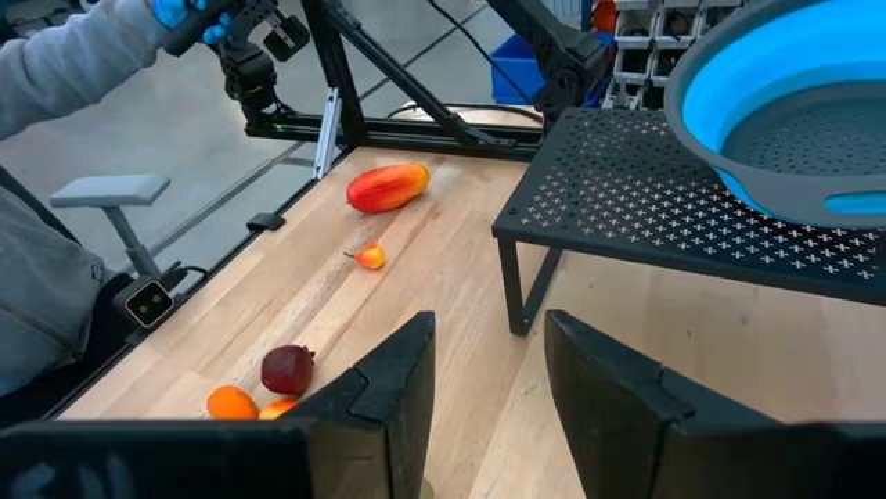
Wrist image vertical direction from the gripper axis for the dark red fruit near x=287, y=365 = down
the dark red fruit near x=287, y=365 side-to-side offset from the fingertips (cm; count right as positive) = -16.3
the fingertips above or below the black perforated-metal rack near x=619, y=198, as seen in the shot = below
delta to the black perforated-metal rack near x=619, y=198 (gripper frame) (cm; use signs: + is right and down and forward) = 13.5, 3.4, 27.5
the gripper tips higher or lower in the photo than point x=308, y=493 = higher
